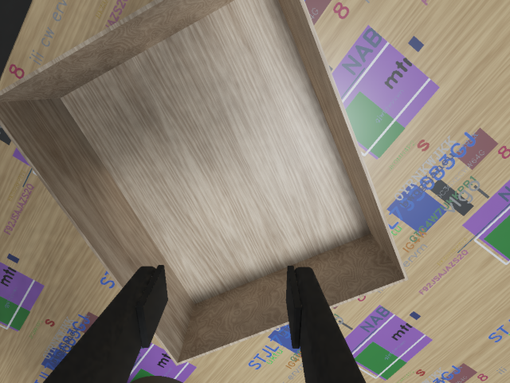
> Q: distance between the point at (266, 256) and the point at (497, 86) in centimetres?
About 22.0cm.
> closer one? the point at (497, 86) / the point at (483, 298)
I'd say the point at (497, 86).
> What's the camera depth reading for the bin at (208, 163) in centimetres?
The depth is 24.6cm.
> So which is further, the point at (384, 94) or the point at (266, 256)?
The point at (266, 256), it's more distant.
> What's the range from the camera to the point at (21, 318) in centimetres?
Somewhere near 30.2cm.
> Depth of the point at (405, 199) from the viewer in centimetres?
25.7cm from the camera.
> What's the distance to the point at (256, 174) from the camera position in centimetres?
Looks like 24.8cm.
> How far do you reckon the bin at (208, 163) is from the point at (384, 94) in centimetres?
About 14.3cm, straight-line.
